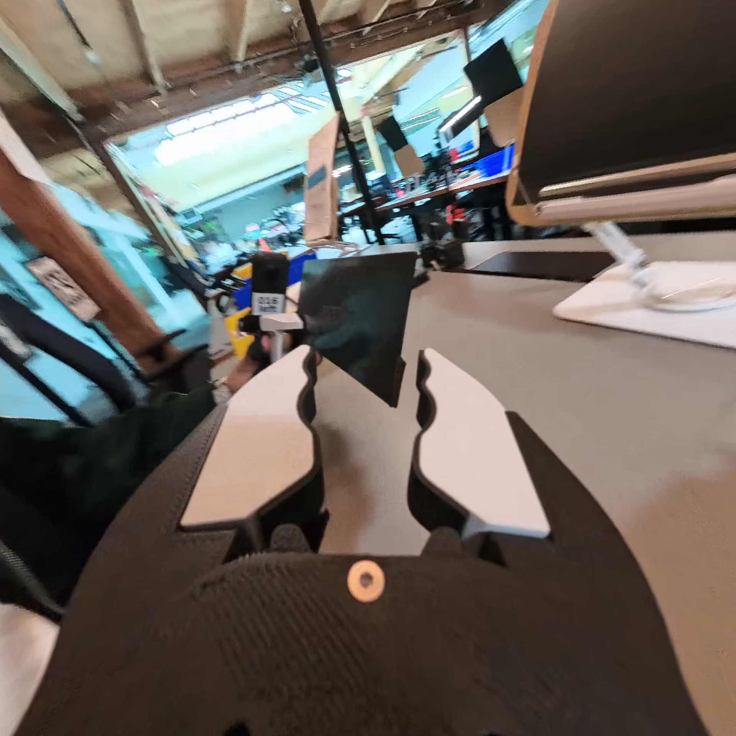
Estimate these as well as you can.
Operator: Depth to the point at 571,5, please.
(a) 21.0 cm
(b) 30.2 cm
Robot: b
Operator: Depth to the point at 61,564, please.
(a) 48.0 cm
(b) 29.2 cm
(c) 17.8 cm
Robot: b
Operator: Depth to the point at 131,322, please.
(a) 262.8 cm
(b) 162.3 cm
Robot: b
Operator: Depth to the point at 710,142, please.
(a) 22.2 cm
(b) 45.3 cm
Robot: a
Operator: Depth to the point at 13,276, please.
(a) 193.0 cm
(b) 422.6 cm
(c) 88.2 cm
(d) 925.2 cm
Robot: b
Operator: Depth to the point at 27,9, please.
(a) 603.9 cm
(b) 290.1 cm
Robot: b
